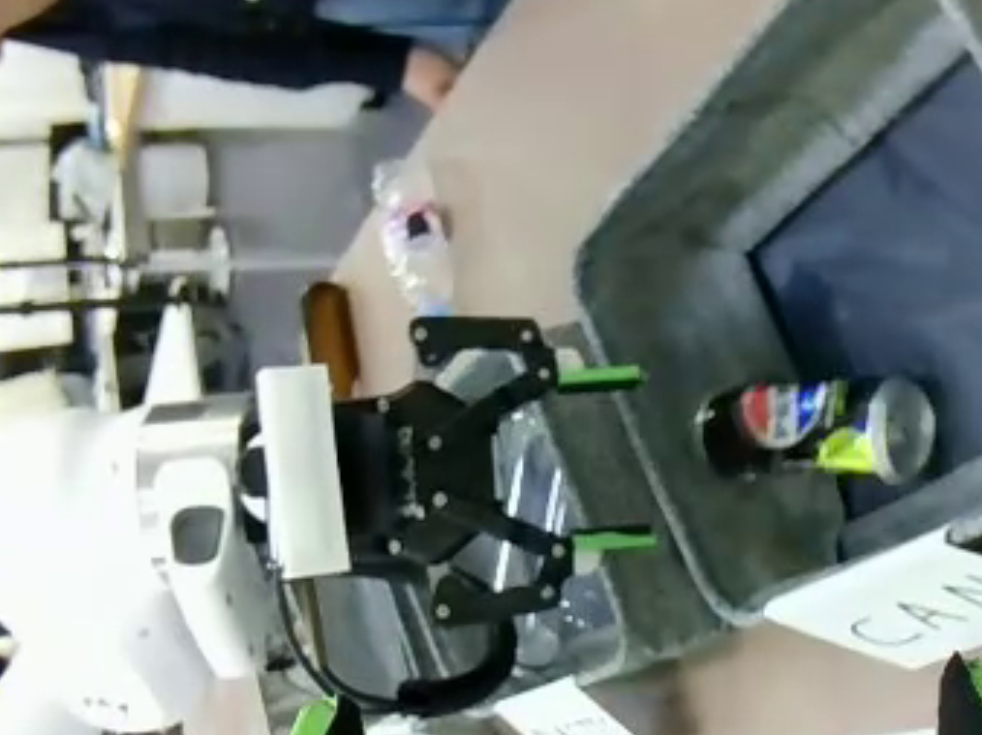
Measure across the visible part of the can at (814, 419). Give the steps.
True size ≈ 4.1 cm
Edges: (814, 384), (814, 469)
Size in the image = 469 - 384 = 85 px
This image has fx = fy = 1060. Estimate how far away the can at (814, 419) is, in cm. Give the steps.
Depth = focal length × true size / size in the image = 1060 × 4.1 / 85 = 51.1 cm
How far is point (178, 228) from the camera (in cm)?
402.7
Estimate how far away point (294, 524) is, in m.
0.371
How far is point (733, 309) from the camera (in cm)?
59.1
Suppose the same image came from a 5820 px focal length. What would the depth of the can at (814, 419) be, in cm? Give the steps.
Depth = focal length × true size / size in the image = 5820 × 4.1 / 85 = 280.7 cm
